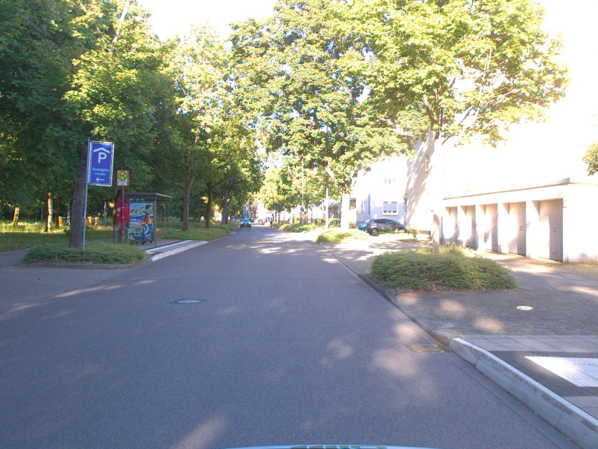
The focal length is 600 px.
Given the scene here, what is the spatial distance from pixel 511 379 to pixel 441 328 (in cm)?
330

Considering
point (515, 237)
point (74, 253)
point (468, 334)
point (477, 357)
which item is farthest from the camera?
point (515, 237)

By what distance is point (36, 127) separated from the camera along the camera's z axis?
23.1m

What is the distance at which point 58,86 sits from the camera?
18751mm

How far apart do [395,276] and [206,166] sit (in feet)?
99.6

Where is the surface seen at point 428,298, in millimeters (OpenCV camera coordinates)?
(2595, 1409, 12024)

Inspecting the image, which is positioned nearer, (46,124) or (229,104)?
(46,124)

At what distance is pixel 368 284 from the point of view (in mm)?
15253

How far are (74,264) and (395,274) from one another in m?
10.2

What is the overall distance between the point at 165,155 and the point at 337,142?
60.8 feet

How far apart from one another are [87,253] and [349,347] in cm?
1291

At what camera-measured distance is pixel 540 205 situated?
2056cm

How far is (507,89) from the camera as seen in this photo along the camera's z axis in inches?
609

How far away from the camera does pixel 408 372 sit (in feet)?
21.9

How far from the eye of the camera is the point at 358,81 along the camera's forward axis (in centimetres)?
1521

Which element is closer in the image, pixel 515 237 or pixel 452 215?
pixel 515 237

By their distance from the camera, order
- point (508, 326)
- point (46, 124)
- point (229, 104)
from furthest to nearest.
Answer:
point (229, 104) → point (46, 124) → point (508, 326)

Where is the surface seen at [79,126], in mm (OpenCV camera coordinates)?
(-7490, -3175, 20634)

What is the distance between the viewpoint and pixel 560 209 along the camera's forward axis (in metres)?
19.5

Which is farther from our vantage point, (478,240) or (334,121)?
(334,121)

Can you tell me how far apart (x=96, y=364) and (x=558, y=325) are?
21.5ft

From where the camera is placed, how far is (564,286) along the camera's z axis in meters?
13.1

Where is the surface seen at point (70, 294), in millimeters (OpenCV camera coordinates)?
(-5106, 1490, 13600)
